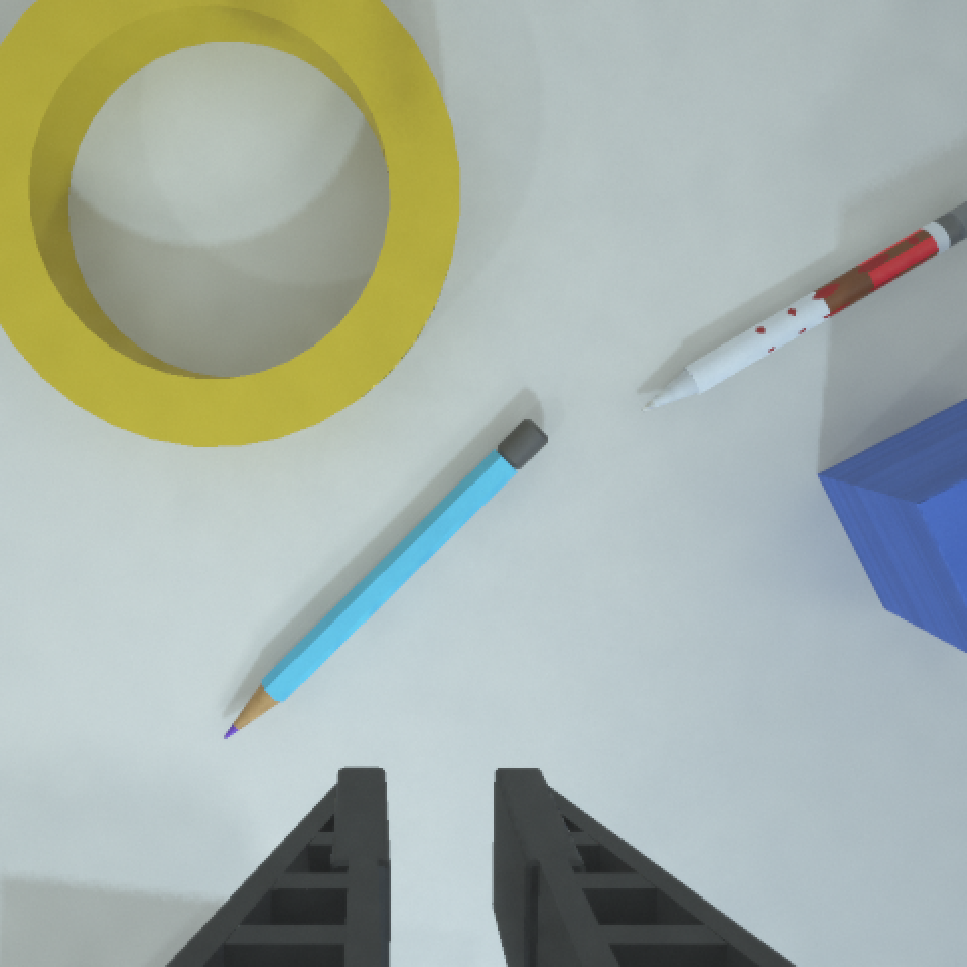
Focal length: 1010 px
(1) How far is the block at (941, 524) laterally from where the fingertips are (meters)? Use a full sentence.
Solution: The sideways correction needed to align the end effector with the block at (941, 524) is 0.098 meters to the right.
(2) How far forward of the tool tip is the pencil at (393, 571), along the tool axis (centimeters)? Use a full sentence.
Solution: The along-axis distance from the fingertips to the pencil at (393, 571) works out to 10.3 centimeters.
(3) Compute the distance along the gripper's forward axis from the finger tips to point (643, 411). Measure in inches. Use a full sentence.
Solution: Point (643, 411) lies ahead of the gripper tips, along the gripper axis, by 4.2 inches.
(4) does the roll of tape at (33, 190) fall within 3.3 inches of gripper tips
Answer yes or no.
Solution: no
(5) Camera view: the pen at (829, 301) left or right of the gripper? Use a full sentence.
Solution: To reach the pen at (829, 301), the hand has to go right.
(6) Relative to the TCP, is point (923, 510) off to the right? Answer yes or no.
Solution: yes
